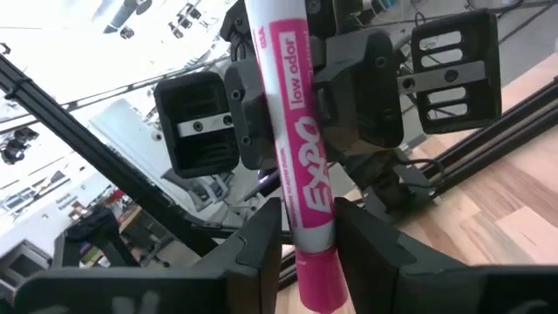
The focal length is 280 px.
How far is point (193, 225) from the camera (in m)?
0.545
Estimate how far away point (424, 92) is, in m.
0.156
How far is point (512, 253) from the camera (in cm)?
33.4
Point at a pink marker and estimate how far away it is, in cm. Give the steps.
Position in the image: (275, 16)
Endpoints: (278, 158), (324, 149)
Size in pixels = √((324 - 278)² + (158 - 149)²) = 47 px
Physical size ≈ 1.5 cm
Depth = focal length × physical size / size in pixels = 280 × 1.5 / 47 = 8.9 cm
